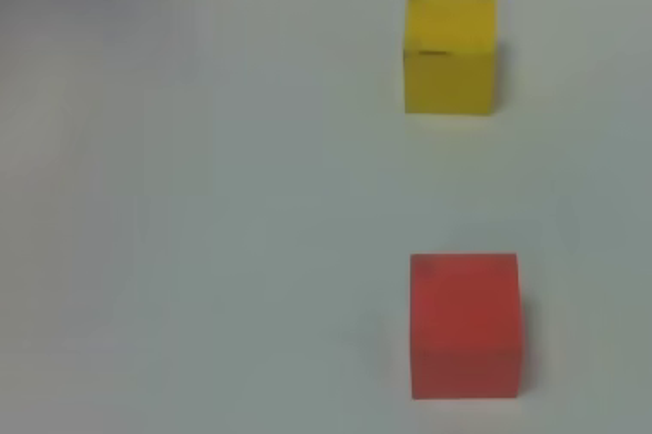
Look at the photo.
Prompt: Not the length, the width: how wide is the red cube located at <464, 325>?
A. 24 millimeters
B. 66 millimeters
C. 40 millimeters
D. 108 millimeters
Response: C.

